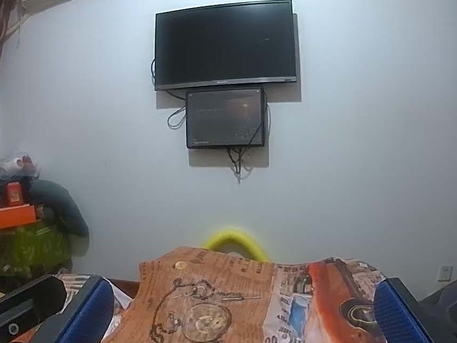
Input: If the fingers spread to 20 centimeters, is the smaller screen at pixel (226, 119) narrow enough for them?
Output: nope
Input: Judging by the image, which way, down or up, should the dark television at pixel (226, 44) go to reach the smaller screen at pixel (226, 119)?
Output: down
